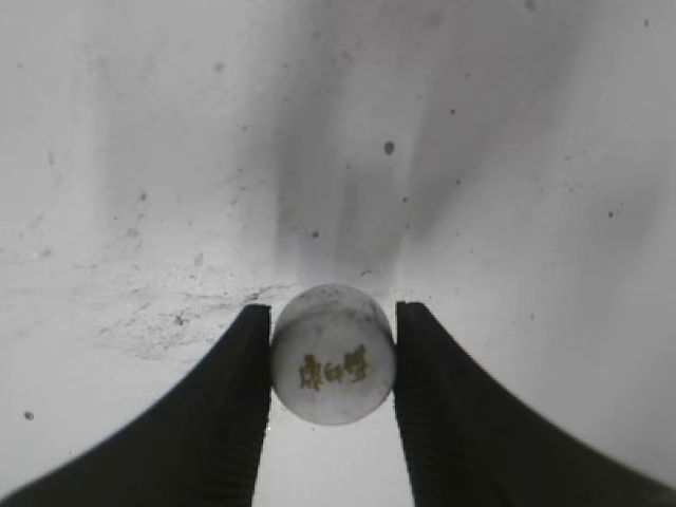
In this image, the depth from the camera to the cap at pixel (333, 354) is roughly 0.110 m.
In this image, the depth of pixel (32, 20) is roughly 0.119 m.
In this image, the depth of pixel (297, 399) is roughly 0.113 m.
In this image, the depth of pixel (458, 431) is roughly 0.071 m.
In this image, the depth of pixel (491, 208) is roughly 0.134 m.
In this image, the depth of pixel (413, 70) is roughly 0.121 m.
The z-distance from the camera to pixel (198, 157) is 0.131 m.
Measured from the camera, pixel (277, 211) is 0.136 m away.
